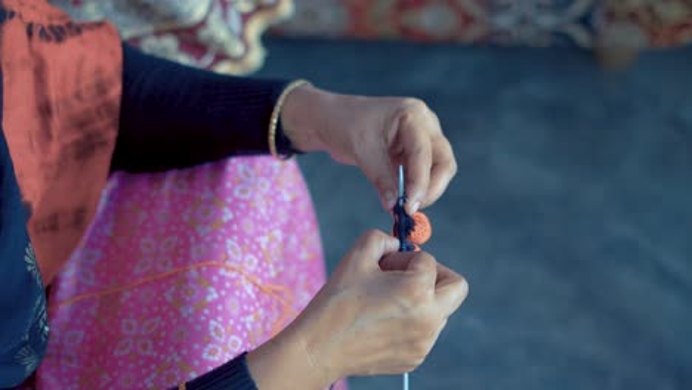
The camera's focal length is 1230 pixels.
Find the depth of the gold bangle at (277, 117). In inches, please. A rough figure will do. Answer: 42
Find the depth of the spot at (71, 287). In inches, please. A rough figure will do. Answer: 42
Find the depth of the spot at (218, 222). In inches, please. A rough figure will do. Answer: 42
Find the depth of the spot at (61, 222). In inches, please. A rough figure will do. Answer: 42
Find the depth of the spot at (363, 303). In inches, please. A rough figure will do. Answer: 35
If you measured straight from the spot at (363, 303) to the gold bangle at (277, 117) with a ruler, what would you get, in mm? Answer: 253
